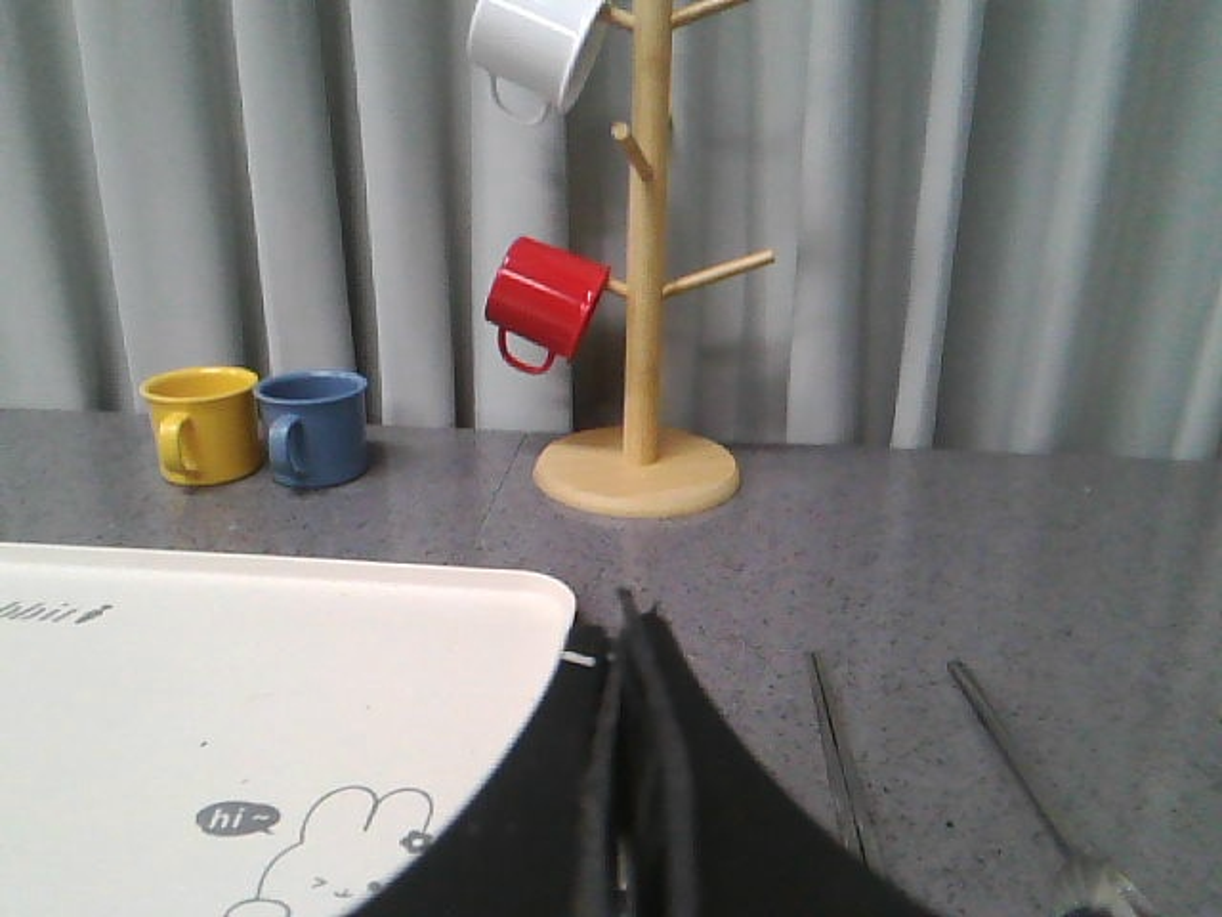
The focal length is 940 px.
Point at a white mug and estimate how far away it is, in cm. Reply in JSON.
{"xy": [533, 50], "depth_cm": 55.4}
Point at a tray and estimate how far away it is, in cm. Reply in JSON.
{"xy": [231, 709], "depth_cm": 42.0}
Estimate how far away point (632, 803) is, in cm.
9.2
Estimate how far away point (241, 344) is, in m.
0.792
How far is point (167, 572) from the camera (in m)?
0.531
